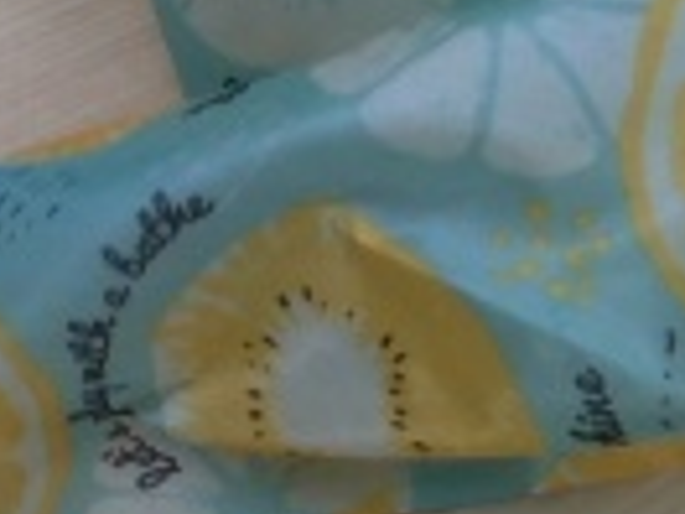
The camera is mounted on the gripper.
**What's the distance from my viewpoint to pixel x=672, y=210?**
~5.2 inches.

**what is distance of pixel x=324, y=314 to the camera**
~5.3 inches.

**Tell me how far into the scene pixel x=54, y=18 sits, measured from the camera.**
~7.6 inches.

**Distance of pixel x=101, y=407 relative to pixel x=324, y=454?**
~1.1 inches.

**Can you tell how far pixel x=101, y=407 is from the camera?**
~5.5 inches.

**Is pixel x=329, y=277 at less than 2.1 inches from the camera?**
No.

